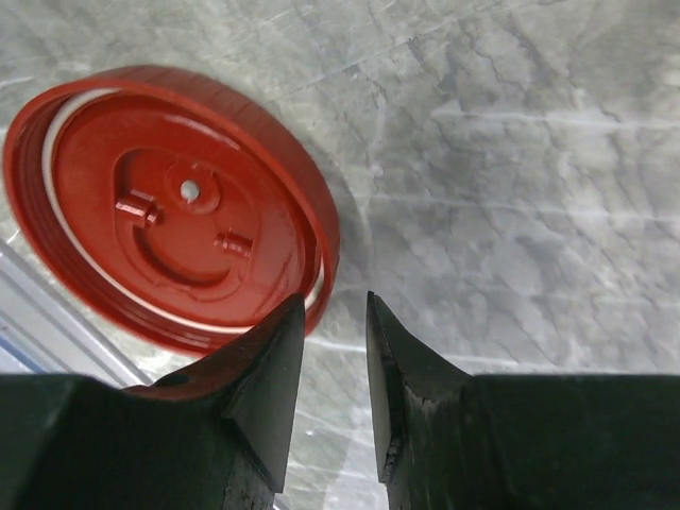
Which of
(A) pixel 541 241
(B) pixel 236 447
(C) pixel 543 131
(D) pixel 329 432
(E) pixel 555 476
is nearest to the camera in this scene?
(E) pixel 555 476

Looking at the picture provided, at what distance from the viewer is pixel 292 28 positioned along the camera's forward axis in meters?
0.11

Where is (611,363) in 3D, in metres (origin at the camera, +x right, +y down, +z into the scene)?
(0.106, 0.045, 0.166)

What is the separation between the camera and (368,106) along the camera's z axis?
0.12 metres

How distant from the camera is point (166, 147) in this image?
130mm

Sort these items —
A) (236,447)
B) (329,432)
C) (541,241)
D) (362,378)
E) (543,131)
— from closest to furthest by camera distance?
(236,447) < (543,131) < (541,241) < (362,378) < (329,432)

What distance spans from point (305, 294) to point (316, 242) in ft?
0.08

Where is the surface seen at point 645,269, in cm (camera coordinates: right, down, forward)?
(9.9, 0.6, 13.7)

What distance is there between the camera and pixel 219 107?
114 mm

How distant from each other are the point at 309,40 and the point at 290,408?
108mm

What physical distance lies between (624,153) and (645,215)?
23 mm

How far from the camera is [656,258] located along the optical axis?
134 millimetres

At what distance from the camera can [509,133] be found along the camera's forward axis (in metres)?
0.12

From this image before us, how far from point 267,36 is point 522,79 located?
7.0cm

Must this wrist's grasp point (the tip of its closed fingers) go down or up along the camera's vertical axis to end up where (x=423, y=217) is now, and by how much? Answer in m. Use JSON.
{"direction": "up", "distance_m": 0.030}

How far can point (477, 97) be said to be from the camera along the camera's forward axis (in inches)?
4.48

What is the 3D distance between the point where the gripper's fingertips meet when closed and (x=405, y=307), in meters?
0.03

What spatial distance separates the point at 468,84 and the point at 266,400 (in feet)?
0.31

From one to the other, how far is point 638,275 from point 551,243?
0.105ft

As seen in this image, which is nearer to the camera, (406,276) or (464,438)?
(464,438)

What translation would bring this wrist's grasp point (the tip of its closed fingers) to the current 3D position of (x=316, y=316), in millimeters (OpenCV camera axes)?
(-7, 6, 11)

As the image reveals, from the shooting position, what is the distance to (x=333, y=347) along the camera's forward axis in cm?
19.1

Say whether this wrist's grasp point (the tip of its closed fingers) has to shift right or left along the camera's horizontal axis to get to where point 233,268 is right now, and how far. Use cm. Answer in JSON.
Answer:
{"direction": "left", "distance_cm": 3.9}

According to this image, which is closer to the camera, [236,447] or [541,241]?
[236,447]

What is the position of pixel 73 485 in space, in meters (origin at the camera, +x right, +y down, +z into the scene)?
(-0.024, 0.020, 0.036)

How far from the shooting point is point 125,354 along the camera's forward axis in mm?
227

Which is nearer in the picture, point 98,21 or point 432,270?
point 98,21
